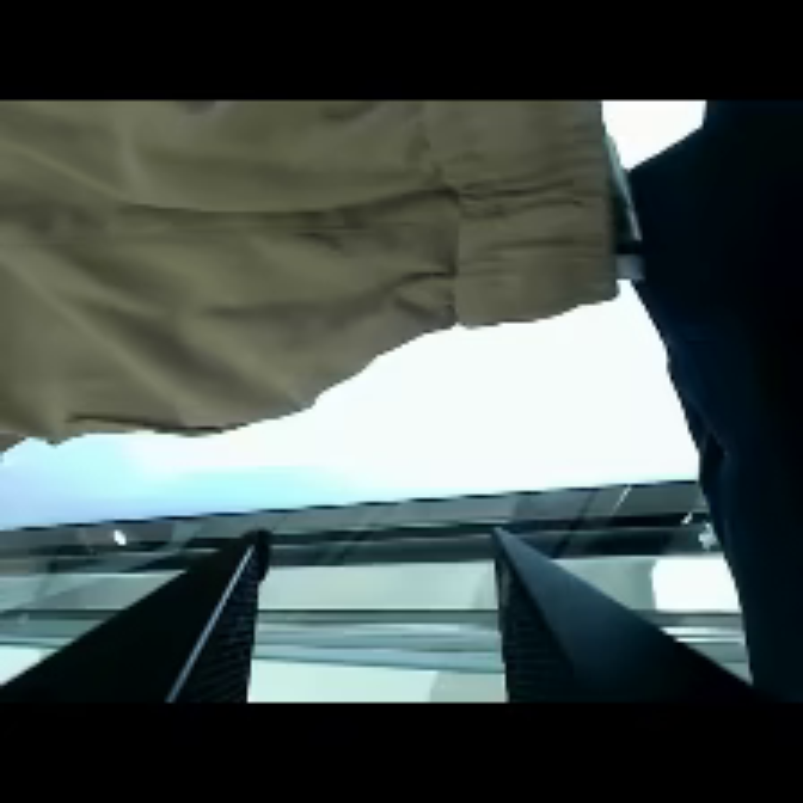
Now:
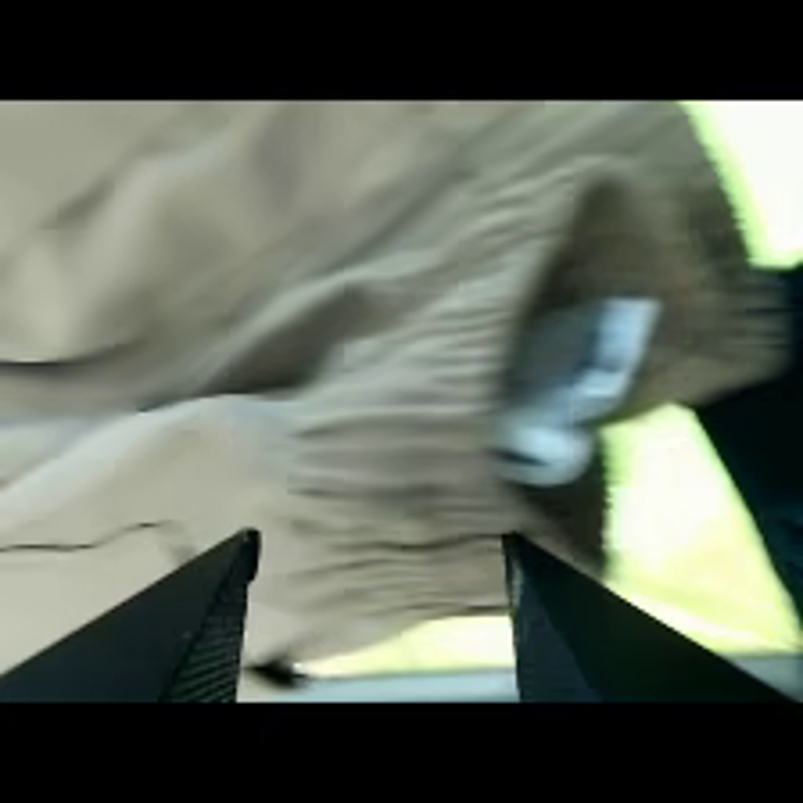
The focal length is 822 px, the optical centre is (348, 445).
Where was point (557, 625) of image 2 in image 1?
on the gripper
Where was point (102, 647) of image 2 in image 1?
on the gripper
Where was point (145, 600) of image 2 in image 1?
on the gripper
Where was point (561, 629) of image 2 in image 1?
on the gripper
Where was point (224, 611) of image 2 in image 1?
on the gripper
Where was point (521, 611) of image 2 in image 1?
on the gripper
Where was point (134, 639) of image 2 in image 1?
on the gripper
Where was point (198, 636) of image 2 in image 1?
on the gripper
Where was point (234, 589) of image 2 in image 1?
on the gripper
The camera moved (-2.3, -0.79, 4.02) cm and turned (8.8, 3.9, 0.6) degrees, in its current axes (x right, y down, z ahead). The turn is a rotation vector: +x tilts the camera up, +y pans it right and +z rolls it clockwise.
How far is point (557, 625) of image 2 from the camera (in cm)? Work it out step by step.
Match in image 1: it moves with the camera, so can't triangulate
Depth by eye: about 12.9 cm
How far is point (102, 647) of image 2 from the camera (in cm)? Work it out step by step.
Match in image 1: it moves with the camera, so can't triangulate
Depth by eye: about 11.4 cm
